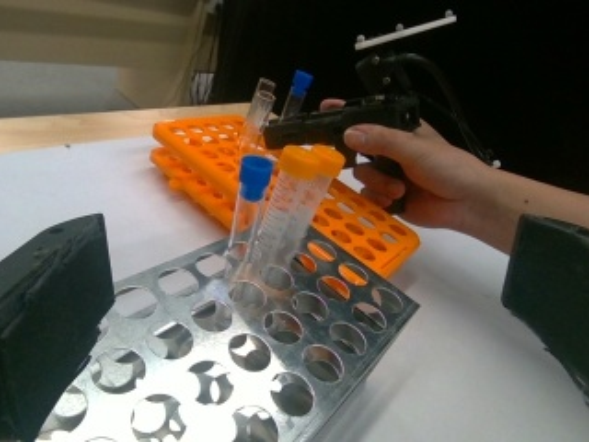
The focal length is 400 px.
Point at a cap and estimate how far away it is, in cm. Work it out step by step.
Pixel: (254, 172)
Edge pixels: (250, 200), (259, 155)
Size in pixels = sqrt((259 - 250)^2 + (200 - 155)^2) = 46 px
True size: about 2.3 cm
Distance from the camera = focal length * true size / size in pixels = 400 * 2.3 / 46 = 20.0 cm
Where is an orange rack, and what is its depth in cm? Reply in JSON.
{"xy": [196, 161], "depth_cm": 34.3}
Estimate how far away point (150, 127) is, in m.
0.516
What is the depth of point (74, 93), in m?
2.033
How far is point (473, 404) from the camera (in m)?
0.282
